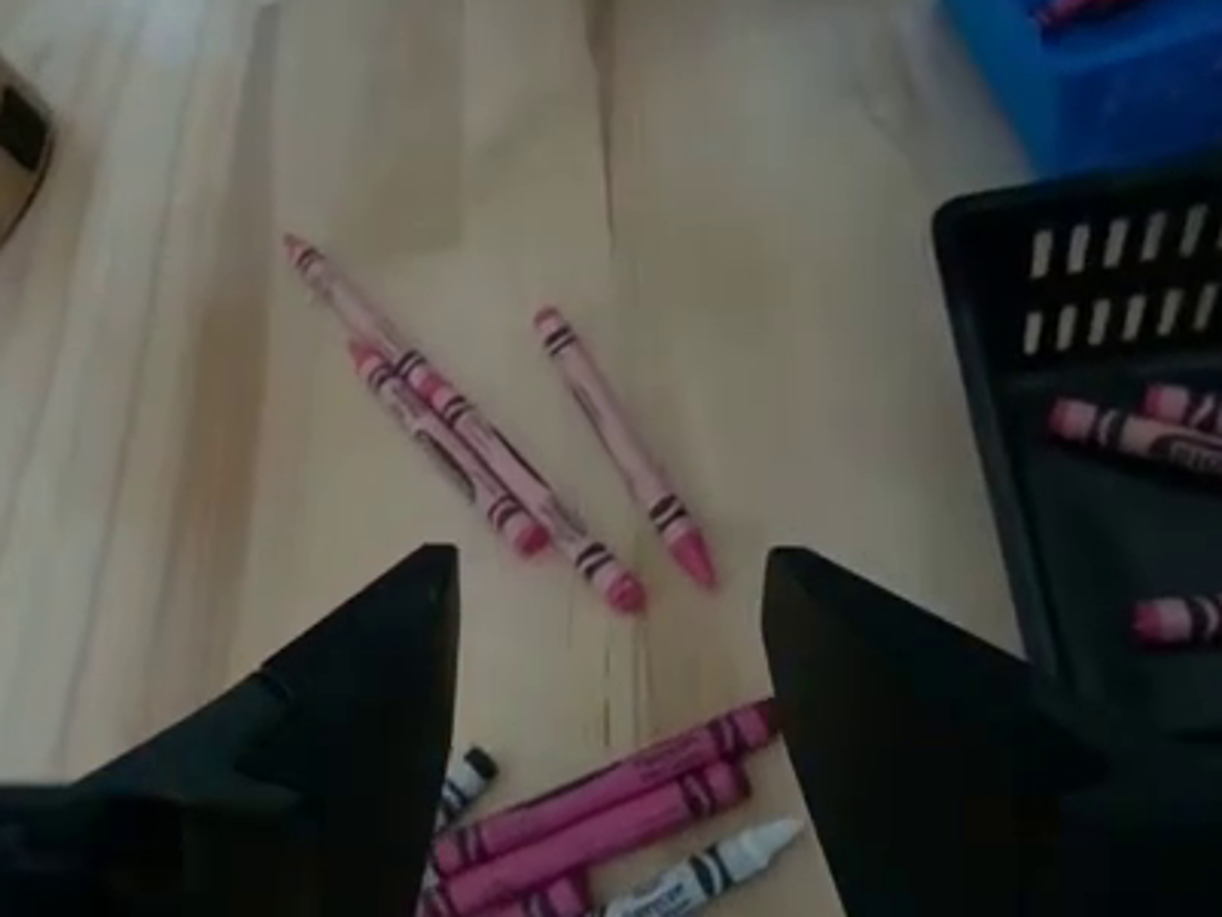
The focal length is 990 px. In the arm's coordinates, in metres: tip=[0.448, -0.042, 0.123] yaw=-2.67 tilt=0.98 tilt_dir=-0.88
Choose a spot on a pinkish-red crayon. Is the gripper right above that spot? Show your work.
Pinkish-red crayon: pixel (711, 787)
Going straight down, the gripper lands at: (755, 823)
Error right in the image ≈ -0.008 m
Error up in the image ≈ 0.008 m
Image right, in the arm's axes = (cos(yaw), sin(yaw)) = (cos(-2.67), sin(-2.67)) = (-0.891, -0.454)
Image up, in the arm's axes = (-sin(yaw), cos(yaw)) = (0.454, -0.891)
Move = error right · image right + error up · image up = -0.008 · (-0.891, -0.454) + 0.008 · (0.454, -0.891) = (0.011, -0.003) m
Target = tip + move = (0.448, -0.042) + (0.011, -0.003) = (0.459, -0.045) m
Distance to move = √(0.011² + (-0.003)²) = 0.011 m
Lined up (within 0.02 m)? 0.011 < 0.02, so yes
